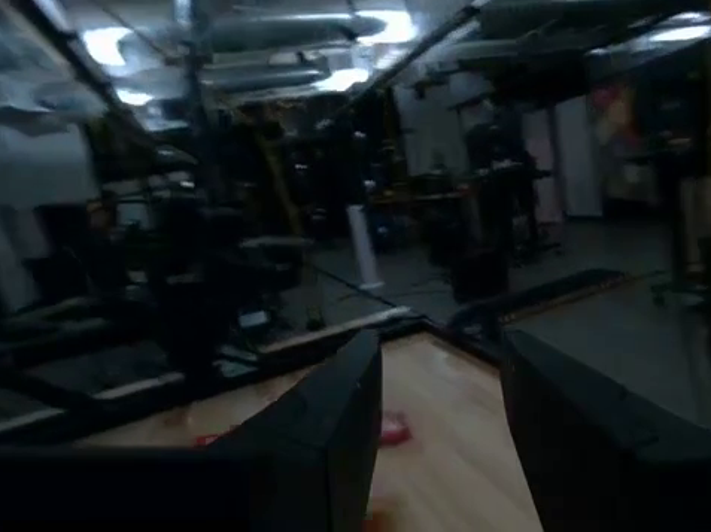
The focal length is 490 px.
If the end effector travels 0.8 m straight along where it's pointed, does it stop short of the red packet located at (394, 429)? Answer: No.
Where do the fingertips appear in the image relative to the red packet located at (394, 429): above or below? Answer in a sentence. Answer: In the image, the fingertips are above the red packet located at (394, 429).
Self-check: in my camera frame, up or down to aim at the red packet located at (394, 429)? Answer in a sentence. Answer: It has to go down to point at the red packet located at (394, 429).
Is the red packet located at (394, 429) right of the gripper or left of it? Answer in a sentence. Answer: I'd say left.
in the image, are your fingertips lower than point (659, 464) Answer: No.
